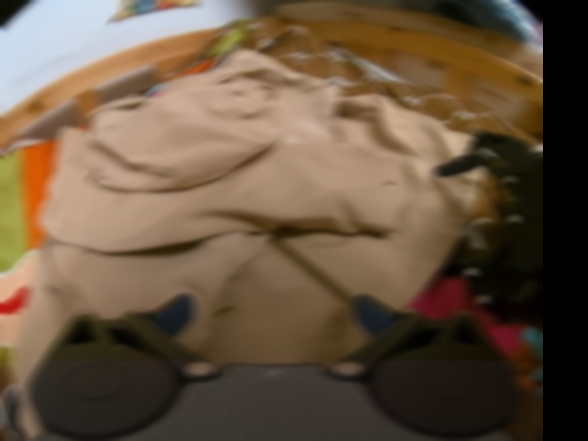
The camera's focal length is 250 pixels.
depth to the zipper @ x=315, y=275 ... 7.1 inches
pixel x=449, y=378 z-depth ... 1.8 inches
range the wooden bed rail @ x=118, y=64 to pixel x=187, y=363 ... 22.1 inches
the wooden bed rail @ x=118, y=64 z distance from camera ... 13.8 inches
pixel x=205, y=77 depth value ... 14.8 inches
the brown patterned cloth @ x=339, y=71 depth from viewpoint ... 15.1 inches
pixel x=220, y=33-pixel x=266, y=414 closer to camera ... pixel x=266, y=414
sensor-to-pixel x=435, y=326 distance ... 3.1 inches
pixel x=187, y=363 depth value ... 2.4 inches
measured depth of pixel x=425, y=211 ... 8.4 inches
